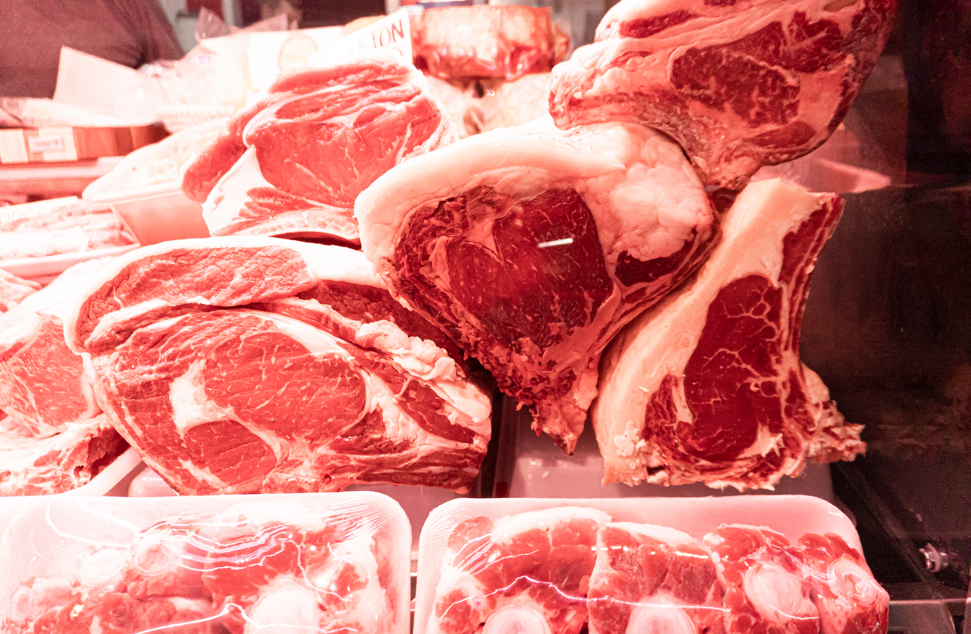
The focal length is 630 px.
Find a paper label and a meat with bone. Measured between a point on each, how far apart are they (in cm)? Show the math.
Paper label: at (374, 39), depth ≈ 48.7 cm
Meat with bone: at (275, 370), depth ≈ 38.5 cm
Gap across the image ≈ 25.1 cm
Depth gap = 48.7 − 38.5 = 10.2 cm
Distance = √(gap across the image² + depth gap²) = √(25.1² + 10.2²) = 27.1 cm
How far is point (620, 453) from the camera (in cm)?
36.4
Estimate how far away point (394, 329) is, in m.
0.392
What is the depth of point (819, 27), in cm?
31.1
